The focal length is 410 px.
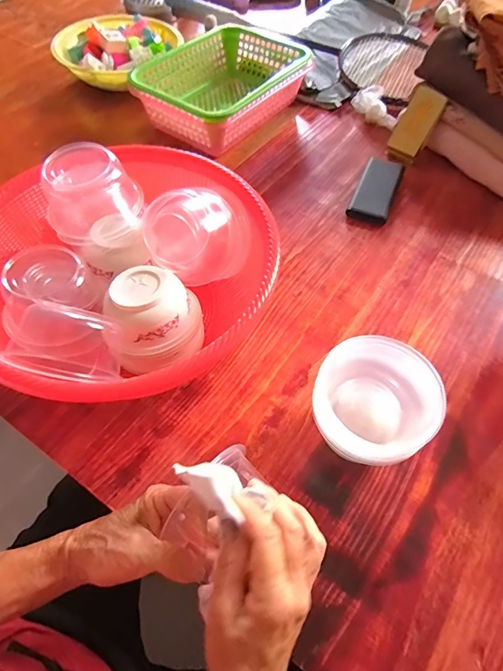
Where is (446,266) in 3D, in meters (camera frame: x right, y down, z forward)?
(0.282, -0.100, 0.591)

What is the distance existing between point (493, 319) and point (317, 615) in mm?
413

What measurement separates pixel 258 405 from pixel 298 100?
0.66 m

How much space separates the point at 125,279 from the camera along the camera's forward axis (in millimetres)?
453

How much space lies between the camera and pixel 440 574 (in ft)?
1.27

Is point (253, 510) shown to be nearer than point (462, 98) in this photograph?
Yes

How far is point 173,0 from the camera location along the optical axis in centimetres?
92.2

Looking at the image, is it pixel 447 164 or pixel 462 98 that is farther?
pixel 447 164

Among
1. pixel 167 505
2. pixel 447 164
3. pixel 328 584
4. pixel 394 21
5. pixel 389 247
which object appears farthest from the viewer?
pixel 394 21

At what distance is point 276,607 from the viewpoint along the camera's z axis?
254mm

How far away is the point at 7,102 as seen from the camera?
2.620 feet

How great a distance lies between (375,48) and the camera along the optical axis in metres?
0.89

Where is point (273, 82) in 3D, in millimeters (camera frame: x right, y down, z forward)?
(38, -435, 702)

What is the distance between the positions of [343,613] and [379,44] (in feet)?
3.47

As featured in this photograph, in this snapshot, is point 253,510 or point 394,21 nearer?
point 253,510

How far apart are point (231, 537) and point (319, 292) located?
1.177ft

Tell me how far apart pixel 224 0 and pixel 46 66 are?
511mm

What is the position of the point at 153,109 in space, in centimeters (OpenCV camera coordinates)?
(-17.3, -39.8, 72.0)

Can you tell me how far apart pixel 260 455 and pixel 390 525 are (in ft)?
0.48

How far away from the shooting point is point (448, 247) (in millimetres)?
611

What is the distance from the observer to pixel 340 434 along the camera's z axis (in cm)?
38.6

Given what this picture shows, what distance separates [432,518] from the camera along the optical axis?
0.41 meters

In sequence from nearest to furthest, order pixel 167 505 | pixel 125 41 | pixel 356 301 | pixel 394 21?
pixel 167 505
pixel 356 301
pixel 125 41
pixel 394 21
